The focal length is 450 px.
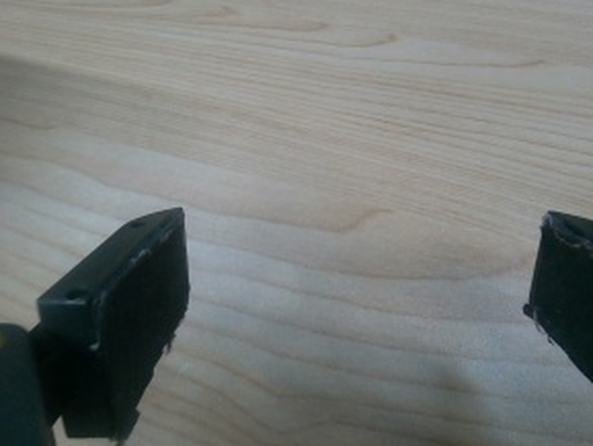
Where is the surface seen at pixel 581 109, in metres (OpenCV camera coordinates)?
(0.113, -0.045, 0.170)

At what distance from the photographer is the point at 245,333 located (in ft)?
0.425

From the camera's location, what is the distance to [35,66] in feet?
0.667

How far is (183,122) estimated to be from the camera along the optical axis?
0.179 metres

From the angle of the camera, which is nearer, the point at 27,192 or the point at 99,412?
the point at 99,412

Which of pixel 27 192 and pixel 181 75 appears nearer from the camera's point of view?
pixel 27 192

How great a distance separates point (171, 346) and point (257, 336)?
2.4 centimetres

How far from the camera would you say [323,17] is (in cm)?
21.2

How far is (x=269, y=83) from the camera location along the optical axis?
18.9 cm

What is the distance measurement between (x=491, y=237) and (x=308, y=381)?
0.241 feet

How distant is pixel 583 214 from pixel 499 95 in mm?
60

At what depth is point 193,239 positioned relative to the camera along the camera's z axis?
0.487ft

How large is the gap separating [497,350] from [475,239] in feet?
0.118

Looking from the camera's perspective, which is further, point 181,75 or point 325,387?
point 181,75

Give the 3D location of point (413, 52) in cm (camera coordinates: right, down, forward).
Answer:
(5.2, -7.6, 19.5)

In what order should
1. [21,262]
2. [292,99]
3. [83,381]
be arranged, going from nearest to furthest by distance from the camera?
1. [83,381]
2. [21,262]
3. [292,99]

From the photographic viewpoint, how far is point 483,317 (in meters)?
0.127

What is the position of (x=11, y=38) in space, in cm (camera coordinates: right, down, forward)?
(-13.7, -8.9, 21.7)

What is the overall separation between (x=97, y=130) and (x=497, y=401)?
0.551 feet

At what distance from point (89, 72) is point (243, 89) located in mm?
71

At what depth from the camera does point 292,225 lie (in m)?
0.149

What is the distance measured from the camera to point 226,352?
0.127m

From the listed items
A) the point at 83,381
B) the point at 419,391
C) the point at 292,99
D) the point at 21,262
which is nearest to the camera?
the point at 83,381
